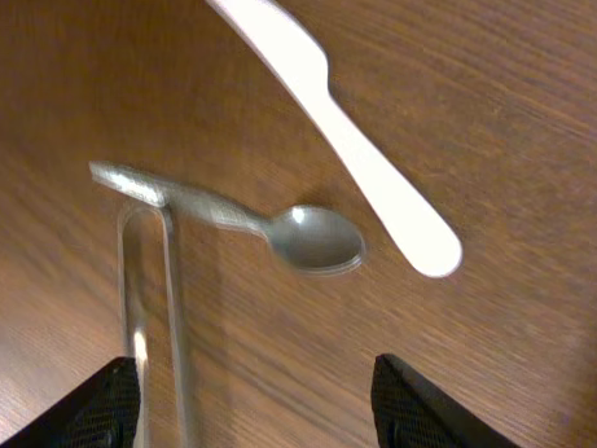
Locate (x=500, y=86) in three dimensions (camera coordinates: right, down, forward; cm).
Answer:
(9.1, -6.2, 19.9)

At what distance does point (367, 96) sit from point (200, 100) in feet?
0.26

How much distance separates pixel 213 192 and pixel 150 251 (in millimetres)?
40

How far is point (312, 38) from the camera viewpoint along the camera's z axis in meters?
0.20

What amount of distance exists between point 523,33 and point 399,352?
156 millimetres

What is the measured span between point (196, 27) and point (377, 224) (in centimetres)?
13.2

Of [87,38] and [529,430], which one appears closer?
[529,430]

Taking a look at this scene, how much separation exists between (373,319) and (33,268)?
16.2 cm

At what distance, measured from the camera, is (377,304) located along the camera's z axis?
18.7cm

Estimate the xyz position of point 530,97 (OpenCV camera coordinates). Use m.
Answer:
(0.103, -0.057, 0.198)

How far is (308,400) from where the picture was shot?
0.18 metres

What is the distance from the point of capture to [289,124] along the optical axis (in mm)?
199

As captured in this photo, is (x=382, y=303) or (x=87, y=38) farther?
(x=87, y=38)

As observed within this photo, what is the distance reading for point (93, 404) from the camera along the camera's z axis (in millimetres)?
68

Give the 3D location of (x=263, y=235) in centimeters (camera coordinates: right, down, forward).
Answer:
(-1.6, 0.5, 19.2)

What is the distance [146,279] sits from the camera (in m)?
0.19

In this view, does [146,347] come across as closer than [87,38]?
Yes

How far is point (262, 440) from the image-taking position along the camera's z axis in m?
0.18

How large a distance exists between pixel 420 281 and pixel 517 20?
5.09 inches

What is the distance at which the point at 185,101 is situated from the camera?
20.2cm

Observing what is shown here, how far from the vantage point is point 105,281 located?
0.19 metres
